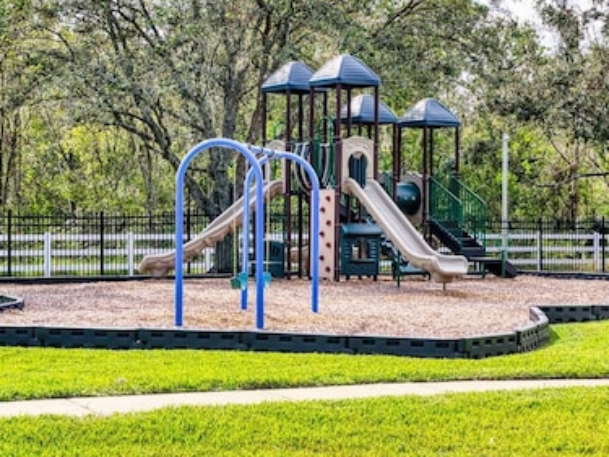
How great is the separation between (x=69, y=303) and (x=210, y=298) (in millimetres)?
2272

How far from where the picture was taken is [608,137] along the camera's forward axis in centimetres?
3242

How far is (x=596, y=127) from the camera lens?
32418 millimetres

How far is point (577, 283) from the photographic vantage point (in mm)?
24406

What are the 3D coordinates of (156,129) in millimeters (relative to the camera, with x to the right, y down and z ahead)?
(-3996, -2679, 30340)

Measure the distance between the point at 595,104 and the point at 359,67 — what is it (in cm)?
1160

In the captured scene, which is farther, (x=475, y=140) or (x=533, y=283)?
(x=475, y=140)

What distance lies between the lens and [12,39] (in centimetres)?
2993

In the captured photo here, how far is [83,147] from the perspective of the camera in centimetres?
4306

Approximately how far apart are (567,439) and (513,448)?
46 centimetres

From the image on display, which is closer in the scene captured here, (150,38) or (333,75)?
(333,75)

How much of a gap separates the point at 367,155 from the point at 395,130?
3282 millimetres

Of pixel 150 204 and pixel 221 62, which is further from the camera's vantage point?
pixel 150 204

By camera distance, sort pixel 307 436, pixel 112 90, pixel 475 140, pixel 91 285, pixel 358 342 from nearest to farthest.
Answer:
pixel 307 436 → pixel 358 342 → pixel 91 285 → pixel 112 90 → pixel 475 140

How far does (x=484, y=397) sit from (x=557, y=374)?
1.80m

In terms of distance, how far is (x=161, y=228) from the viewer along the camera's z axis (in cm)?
3479

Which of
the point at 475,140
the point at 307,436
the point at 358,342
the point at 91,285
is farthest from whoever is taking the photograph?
the point at 475,140

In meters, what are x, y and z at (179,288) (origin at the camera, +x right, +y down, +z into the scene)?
(-1.49, 0.71, 13.39)

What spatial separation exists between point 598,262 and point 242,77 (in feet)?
38.1

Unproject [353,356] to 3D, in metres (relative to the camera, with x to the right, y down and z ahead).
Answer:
(0.49, 1.30, 11.43)

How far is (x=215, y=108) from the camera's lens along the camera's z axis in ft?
104

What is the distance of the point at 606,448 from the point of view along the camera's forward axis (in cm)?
705

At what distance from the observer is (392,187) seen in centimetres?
2622
